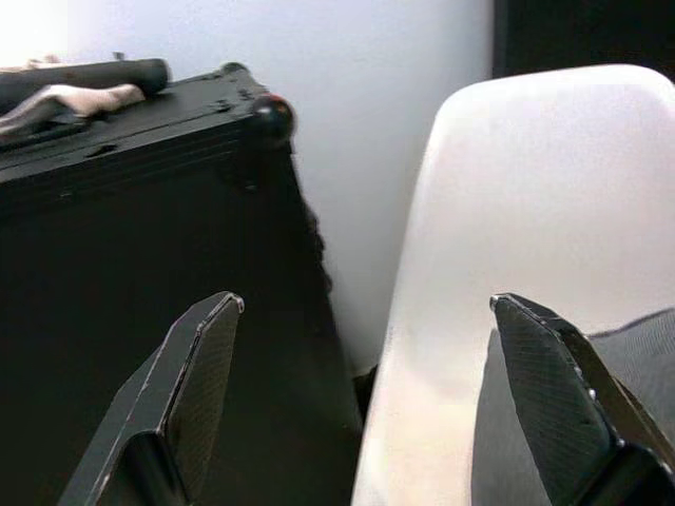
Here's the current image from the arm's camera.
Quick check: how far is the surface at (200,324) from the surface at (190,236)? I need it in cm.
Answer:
Approximately 28.1 cm.
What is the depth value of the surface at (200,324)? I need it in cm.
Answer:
Approximately 8.6 cm.
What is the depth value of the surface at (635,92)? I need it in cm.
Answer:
Approximately 45.4 cm.
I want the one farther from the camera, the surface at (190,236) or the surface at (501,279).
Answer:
The surface at (501,279).
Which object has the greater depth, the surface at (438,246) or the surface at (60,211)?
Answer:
The surface at (438,246).
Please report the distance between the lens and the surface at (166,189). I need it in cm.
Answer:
Approximately 32.8 cm.
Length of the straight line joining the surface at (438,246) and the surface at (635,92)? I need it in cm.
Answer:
Approximately 26.3 cm.
